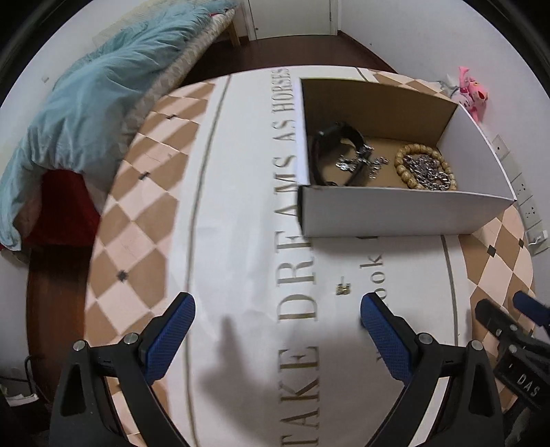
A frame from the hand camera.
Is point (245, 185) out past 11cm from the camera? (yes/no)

Yes

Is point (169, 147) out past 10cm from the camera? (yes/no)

Yes

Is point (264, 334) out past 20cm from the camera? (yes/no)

No

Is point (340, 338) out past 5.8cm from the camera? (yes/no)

Yes

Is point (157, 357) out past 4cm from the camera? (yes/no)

Yes

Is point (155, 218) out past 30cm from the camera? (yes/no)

No

